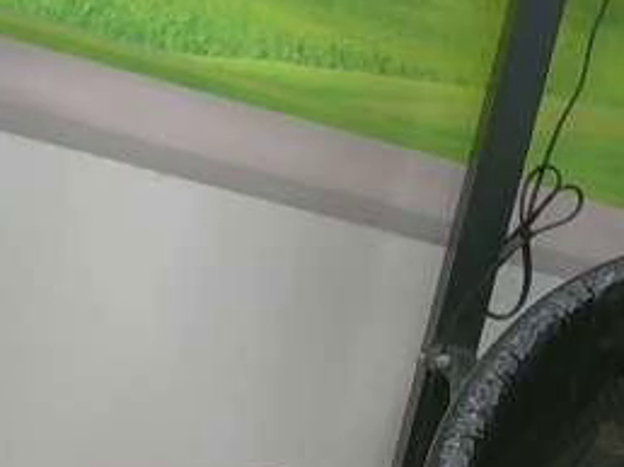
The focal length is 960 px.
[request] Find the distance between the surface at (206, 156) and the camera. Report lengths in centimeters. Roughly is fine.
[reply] That's 94 centimeters.
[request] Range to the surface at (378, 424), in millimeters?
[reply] 934 millimeters from the camera.
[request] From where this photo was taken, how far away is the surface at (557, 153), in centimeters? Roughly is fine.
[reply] That's 97 centimeters.
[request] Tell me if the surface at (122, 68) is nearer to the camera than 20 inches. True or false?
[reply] False.
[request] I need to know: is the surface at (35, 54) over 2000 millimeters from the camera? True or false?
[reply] False.
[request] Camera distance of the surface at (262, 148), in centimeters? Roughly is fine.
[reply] Looks like 95 centimeters.
